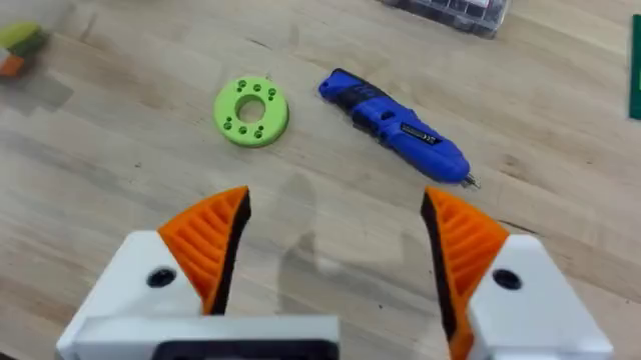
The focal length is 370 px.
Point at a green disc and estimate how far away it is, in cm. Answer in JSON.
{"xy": [247, 89], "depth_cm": 46.0}
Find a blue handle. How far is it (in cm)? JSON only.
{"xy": [382, 116], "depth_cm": 44.0}
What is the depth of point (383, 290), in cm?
43.7
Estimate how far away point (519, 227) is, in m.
0.459
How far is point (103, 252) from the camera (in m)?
0.434
